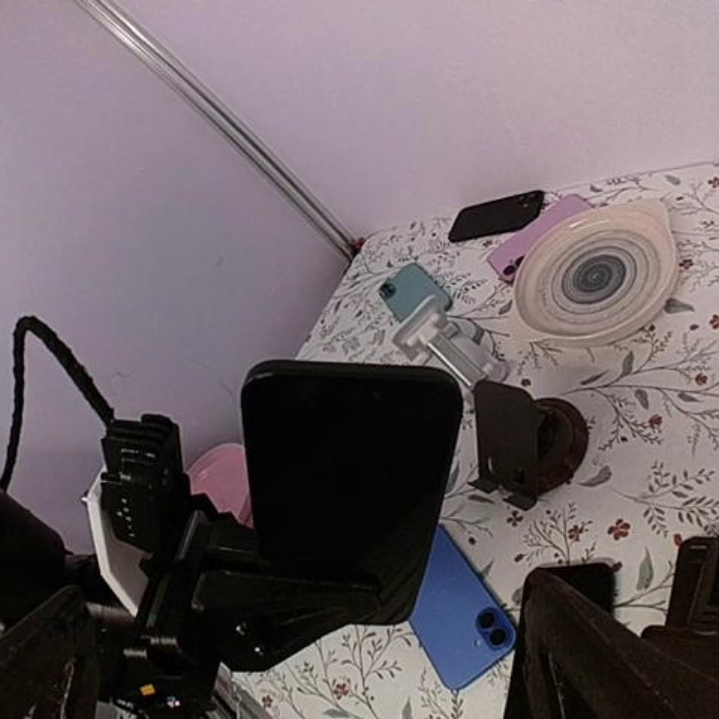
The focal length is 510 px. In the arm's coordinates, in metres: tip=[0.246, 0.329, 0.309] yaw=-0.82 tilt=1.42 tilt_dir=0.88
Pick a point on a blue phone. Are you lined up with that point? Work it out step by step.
Blue phone: at (462, 628)
Going straight down, the gripper lands at: (622, 714)
Offset right in the picture ~ -0.099 m
Offset up in the picture ~ 0.110 m
Picture right, in the arm's axes = (cos(yaw), sin(yaw)) = (cos(-0.82), sin(-0.82)) = (0.682, -0.731)
Picture up, in the arm's axes = (-sin(yaw), cos(yaw)) = (0.731, 0.682)
Move = offset right * picture right + offset up * picture up = -0.099 * (0.682, -0.731) + 0.110 * (0.731, 0.682) = (0.013, 0.147) m
Target = tip + move = (0.246, 0.329) + (0.013, 0.147) = (0.259, 0.476) m
Distance to move = sqrt(0.013**2 + 0.147**2) = 0.148 m
Lined up (within 0.02 m)? 0.148 >= 0.02, so no
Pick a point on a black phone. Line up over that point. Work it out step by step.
Black phone: at (349, 442)
Going straight down, the gripper lands at: (622, 714)
Offset right in the picture ~ -0.006 m
Offset up in the picture ~ 0.073 m
Picture right, in the arm's axes = (cos(yaw), sin(yaw)) = (cos(-0.82), sin(-0.82)) = (0.682, -0.731)
Picture up, in the arm's axes = (-sin(yaw), cos(yaw)) = (0.731, 0.682)
Move = offset right * picture right + offset up * picture up = -0.006 * (0.682, -0.731) + 0.073 * (0.731, 0.682) = (0.049, 0.054) m
Target = tip + move = (0.246, 0.329) + (0.049, 0.054) = (0.295, 0.383) m
Distance to move = sqrt(0.049**2 + 0.054**2) = 0.073 m
Already lined up (within 0.02 m)? 0.073 >= 0.02, so no
